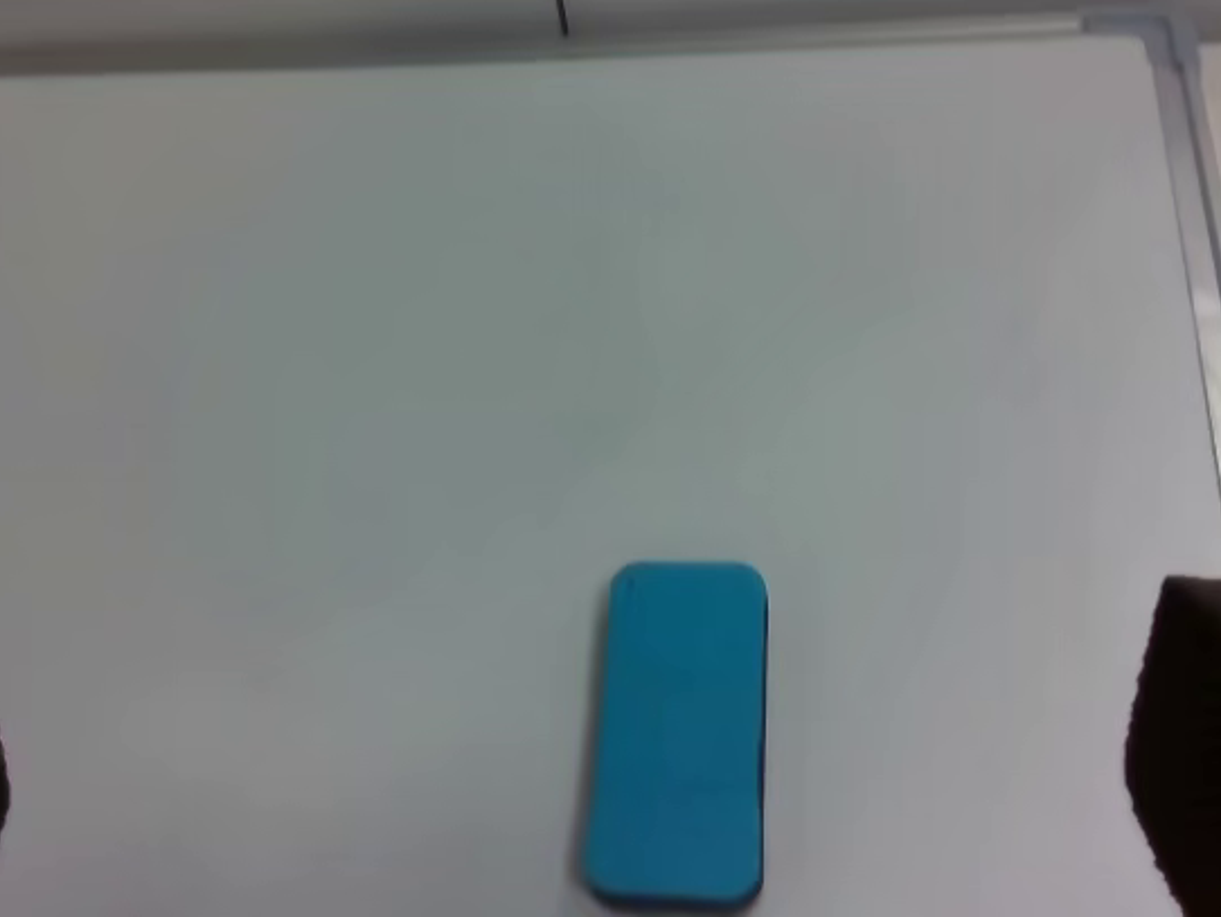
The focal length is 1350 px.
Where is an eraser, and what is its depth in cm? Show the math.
Position in the image: (676, 755)
Opposite edges: (591, 732), (765, 736)
Size in pixels = √((765 − 591)² + (736 − 732)²) = 174 px
Actual size ≈ 5.4 cm
Depth = focal length × actual size ÷ size in pixels = 1350 × 5.4 ÷ 174 = 41.9 cm
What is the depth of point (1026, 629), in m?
0.443
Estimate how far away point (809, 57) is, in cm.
64.4
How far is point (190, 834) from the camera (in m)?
0.443
